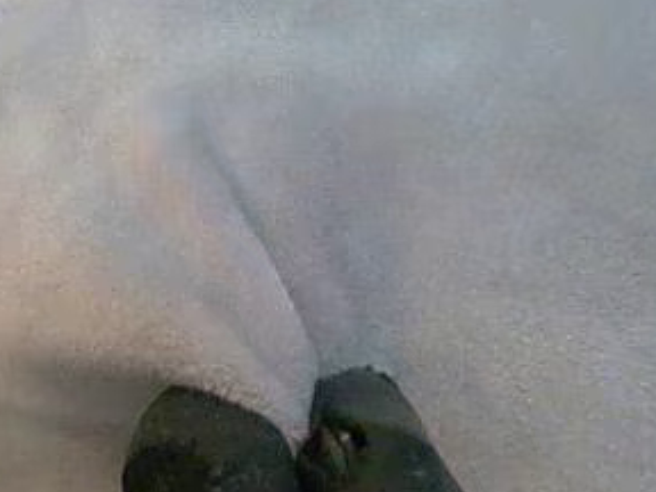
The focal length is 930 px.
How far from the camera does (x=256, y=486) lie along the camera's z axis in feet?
0.233

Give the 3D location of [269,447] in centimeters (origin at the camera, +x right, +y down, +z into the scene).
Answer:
(-0.5, 1.7, 7.8)

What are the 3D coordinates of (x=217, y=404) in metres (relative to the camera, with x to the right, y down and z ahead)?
(-0.010, 0.014, 0.079)

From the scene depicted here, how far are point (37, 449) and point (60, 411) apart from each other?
0.012 meters

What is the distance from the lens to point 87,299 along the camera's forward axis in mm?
95

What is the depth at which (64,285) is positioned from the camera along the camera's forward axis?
0.099 metres

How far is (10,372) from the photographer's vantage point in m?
0.105

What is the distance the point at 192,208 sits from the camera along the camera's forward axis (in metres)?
0.103

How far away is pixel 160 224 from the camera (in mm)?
101

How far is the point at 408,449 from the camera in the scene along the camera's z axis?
0.078m

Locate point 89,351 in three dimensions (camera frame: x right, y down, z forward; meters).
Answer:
(-0.024, 0.011, 0.093)

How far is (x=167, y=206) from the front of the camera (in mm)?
104

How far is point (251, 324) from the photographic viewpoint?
8.9cm
